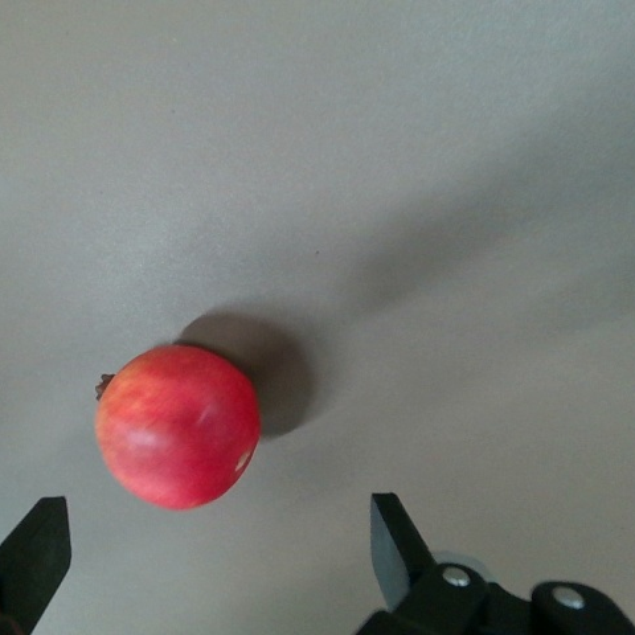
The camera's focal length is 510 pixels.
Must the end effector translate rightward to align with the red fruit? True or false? false
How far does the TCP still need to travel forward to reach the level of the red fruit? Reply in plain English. Close to 5.6 cm.
